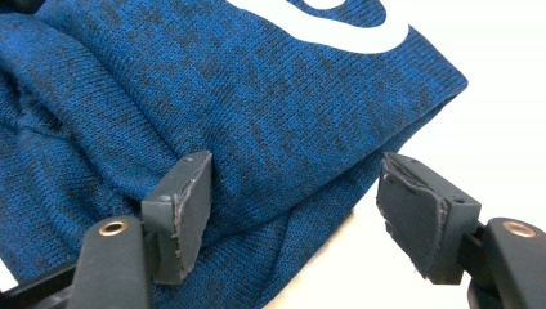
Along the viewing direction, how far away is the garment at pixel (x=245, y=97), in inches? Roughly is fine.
about 4 inches
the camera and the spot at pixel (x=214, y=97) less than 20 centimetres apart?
yep
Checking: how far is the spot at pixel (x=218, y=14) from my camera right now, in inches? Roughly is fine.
about 5 inches
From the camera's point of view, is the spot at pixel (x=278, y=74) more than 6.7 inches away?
nope
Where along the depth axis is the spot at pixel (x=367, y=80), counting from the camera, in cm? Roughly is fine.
about 13 centimetres
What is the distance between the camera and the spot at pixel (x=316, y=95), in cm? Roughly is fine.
about 11 centimetres
